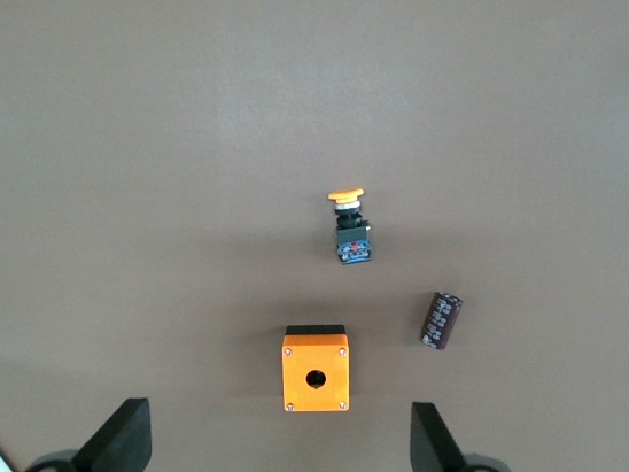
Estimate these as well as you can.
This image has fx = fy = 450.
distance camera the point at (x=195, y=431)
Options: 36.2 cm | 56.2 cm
56.2 cm
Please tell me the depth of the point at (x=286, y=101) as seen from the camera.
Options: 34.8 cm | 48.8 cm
48.8 cm
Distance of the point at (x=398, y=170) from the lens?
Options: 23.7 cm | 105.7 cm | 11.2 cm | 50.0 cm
50.0 cm
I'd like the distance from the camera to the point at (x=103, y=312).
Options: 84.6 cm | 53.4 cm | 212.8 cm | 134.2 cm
53.4 cm
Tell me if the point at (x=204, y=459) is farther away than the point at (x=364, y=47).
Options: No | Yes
Yes
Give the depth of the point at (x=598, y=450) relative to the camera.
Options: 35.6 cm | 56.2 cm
56.2 cm
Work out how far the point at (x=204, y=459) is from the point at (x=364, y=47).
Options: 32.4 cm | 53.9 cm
53.9 cm
